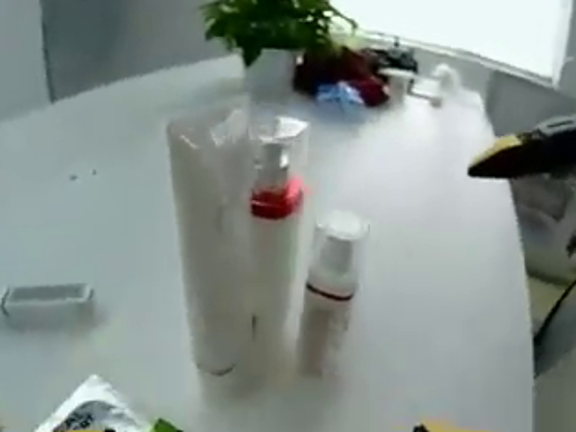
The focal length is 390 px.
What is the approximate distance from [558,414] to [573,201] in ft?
4.406

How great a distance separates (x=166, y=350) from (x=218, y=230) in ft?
0.479

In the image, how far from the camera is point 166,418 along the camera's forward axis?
0.218m

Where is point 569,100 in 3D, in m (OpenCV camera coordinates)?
(1.112, -0.493, 1.196)

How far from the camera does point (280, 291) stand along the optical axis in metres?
0.244

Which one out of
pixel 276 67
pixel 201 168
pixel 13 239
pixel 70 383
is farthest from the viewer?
pixel 276 67

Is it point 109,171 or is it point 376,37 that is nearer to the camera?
point 109,171

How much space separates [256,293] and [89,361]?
142 mm

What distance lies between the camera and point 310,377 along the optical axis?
26.0cm

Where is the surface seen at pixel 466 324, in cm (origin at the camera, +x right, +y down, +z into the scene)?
(16.4, 9.3, 31.9)

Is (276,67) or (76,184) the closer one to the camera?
(76,184)

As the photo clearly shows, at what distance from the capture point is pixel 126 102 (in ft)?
3.014

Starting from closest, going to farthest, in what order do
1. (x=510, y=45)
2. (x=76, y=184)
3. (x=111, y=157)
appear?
(x=76, y=184) < (x=111, y=157) < (x=510, y=45)

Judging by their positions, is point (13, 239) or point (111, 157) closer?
point (13, 239)

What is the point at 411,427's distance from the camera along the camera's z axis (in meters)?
0.227

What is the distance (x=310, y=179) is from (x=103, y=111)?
59.4 centimetres

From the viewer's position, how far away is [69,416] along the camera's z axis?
20.4 centimetres

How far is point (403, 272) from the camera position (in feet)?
1.237

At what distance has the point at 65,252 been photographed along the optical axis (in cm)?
36.0

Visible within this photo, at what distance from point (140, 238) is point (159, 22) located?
101.86 inches

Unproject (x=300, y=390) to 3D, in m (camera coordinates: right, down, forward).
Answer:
(0.010, 0.119, 0.249)

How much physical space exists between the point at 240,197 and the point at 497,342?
0.269m

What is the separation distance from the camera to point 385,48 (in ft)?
4.896
